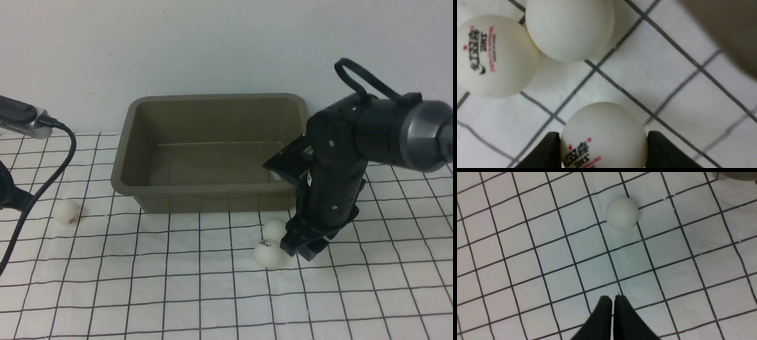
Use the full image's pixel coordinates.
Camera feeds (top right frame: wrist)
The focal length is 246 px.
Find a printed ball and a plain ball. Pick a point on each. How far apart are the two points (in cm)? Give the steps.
Printed ball: pixel (491, 56), depth: about 10.1 cm
Plain ball: pixel (569, 22), depth: about 10.2 cm
Gap across the image: about 3.5 cm
Depth gap = 10.2 - 10.1 = 0.1 cm
Total distance = sqrt(gap across the image^2 + depth gap^2) = sqrt(3.5^2 + 0.1^2) = 3.5 cm
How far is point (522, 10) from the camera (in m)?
0.13
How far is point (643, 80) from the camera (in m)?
0.15
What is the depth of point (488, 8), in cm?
13.2
